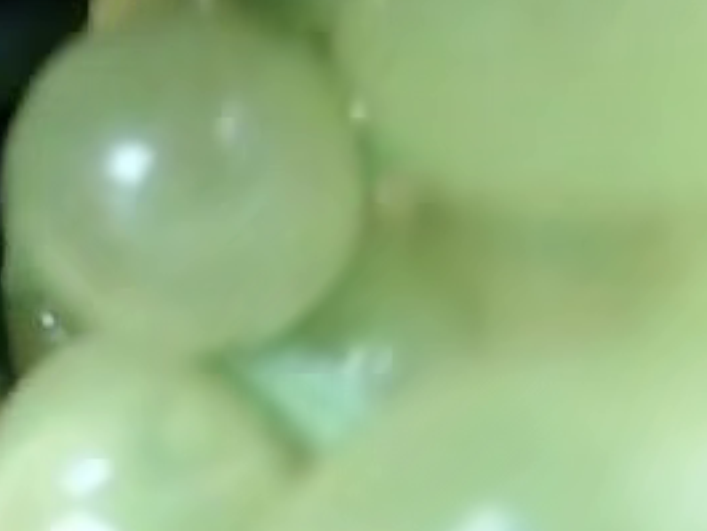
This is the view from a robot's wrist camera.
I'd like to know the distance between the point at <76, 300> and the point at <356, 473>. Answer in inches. about 1in
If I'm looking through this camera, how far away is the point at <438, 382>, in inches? about 3in
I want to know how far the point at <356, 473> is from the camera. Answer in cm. about 7cm
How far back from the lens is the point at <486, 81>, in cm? about 7cm
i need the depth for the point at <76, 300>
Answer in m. about 0.06m
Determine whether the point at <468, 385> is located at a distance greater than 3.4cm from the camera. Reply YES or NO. YES
